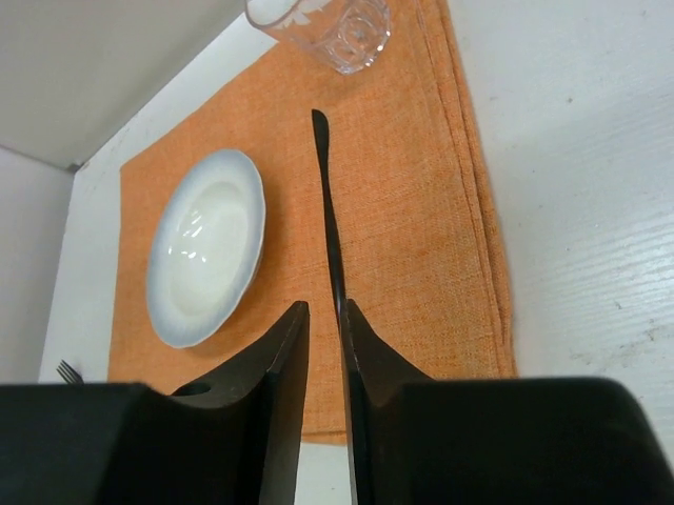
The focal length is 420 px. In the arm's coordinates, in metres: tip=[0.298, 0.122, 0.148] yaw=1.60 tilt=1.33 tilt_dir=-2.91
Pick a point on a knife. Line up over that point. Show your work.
Knife: at (326, 209)
Where the gripper would land: (454, 346)
Offset right in the picture ≈ -0.091 m
Offset up in the picture ≈ 0.115 m
Picture right, in the arm's axes = (cos(yaw), sin(yaw)) = (cos(1.60), sin(1.60)) = (-0.029, 1.000)
Picture up, in the arm's axes = (-sin(yaw), cos(yaw)) = (-1.000, -0.029)
Move = offset right × picture right + offset up × picture up = -0.091 × (-0.029, 1.000) + 0.115 × (-1.000, -0.029) = (-0.112, -0.094) m
New position = tip + move = (0.298, 0.122) + (-0.112, -0.094) = (0.186, 0.028) m
Length of the move = √((-0.112)² + (-0.094)²) = 0.146 m
Lined up before moving (within 0.02 m)? 0.146 ≥ 0.02, so no
